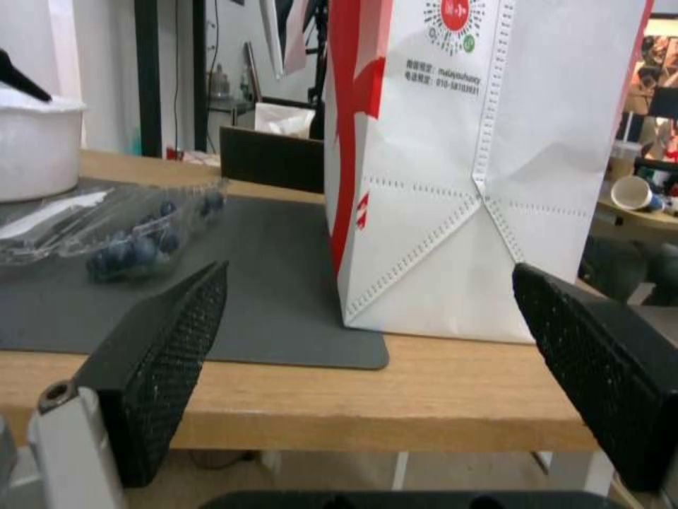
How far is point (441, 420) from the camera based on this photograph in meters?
0.211

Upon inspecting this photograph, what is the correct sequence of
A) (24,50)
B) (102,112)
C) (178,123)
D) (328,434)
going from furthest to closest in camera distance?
(178,123) > (102,112) > (24,50) > (328,434)

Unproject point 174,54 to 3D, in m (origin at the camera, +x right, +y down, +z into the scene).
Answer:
(-0.529, -0.488, 1.090)

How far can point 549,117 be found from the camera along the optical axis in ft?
0.824

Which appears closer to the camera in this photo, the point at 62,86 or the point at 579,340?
the point at 579,340

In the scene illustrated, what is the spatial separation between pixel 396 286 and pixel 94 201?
341mm

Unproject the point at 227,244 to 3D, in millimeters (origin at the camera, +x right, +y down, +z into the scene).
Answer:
(-134, -11, 407)

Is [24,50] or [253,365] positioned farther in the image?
[24,50]

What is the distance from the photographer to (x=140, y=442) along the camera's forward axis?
70mm

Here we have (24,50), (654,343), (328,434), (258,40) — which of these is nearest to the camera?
(654,343)

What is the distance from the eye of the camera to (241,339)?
256 mm

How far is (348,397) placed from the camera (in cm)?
21.8

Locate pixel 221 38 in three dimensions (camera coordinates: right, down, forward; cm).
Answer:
(-83.7, -116.2, 240.7)

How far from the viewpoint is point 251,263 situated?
0.374 m

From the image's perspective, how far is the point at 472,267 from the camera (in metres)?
0.275

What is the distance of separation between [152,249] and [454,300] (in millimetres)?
264

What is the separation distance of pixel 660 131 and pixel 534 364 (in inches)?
48.83

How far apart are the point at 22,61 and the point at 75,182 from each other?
344 millimetres

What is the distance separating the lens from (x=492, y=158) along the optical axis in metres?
0.256

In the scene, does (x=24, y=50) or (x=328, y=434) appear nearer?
(x=328, y=434)

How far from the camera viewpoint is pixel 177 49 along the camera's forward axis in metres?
1.111

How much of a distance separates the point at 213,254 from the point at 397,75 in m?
0.246

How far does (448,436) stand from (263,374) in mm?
122
